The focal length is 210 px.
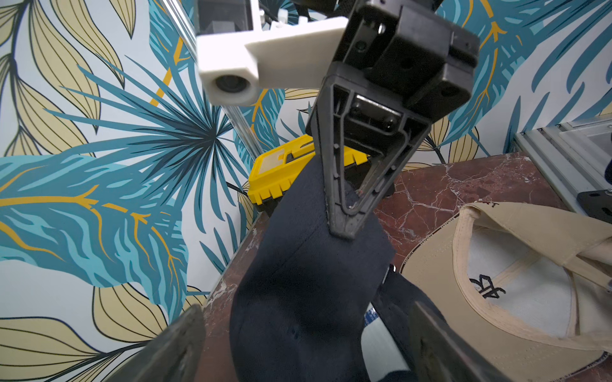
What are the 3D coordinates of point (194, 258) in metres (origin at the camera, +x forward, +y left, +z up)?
(0.565, 0.293, -0.168)

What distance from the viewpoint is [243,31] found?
0.115 meters

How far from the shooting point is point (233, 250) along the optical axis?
2.201 feet

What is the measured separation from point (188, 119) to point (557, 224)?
771 mm

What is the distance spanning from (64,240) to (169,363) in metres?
0.482

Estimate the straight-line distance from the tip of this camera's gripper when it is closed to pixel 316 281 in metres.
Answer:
0.027

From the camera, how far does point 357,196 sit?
5.05 inches

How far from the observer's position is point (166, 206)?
1.720ft

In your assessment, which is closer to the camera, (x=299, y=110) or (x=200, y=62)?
(x=200, y=62)

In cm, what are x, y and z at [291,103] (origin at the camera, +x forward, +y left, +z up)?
(65.6, 4.4, 24.8)

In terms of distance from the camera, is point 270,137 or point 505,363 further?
point 270,137

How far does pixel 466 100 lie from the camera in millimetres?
108

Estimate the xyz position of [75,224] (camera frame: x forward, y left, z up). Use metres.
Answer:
(0.388, 0.417, -0.058)

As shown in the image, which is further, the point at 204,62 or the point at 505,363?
the point at 505,363

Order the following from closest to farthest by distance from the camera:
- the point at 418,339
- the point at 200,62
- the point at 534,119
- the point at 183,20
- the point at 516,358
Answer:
the point at 418,339
the point at 200,62
the point at 516,358
the point at 534,119
the point at 183,20

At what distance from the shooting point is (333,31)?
118 millimetres

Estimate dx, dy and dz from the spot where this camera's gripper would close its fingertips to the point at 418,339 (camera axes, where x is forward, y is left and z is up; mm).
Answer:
(-9, -45, -6)

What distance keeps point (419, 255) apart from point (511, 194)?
260 millimetres

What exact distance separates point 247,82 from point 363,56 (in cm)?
6.9

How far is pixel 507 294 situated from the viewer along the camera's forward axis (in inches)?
12.00

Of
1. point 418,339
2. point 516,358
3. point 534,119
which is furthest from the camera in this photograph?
point 534,119

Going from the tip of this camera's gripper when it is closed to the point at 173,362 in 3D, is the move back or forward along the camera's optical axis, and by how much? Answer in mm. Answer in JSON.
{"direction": "back", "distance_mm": 22}

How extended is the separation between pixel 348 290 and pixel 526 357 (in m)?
0.301

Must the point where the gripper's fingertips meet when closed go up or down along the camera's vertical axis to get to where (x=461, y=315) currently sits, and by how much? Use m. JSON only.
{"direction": "down", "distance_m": 0.113}

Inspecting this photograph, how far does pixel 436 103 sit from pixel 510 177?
0.485 m

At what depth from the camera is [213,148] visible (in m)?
0.663

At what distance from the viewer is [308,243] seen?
0.393 feet
